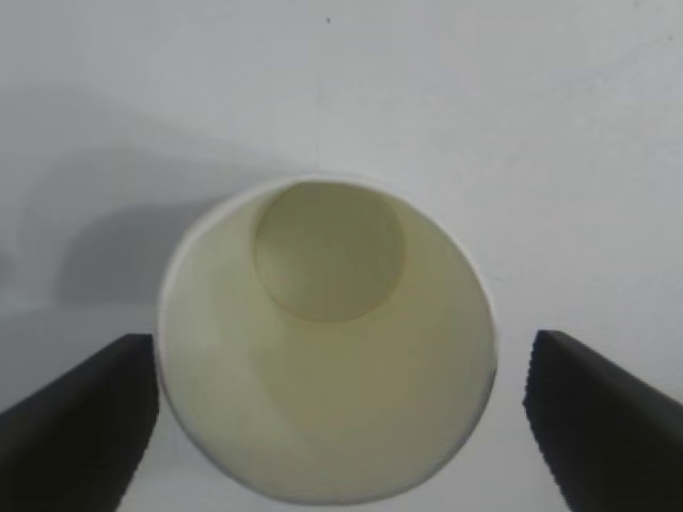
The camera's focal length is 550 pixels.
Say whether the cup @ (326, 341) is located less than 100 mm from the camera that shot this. No.
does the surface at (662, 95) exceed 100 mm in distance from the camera Yes.
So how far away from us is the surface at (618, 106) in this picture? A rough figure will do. Roughly 210 mm.
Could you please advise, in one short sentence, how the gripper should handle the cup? Please grip it gently by its sides so that it doesn't get squashed or tip over.
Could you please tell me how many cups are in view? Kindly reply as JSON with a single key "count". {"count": 1}
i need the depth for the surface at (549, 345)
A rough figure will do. Roughly 113 mm.
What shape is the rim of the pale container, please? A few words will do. Round, like a circle.
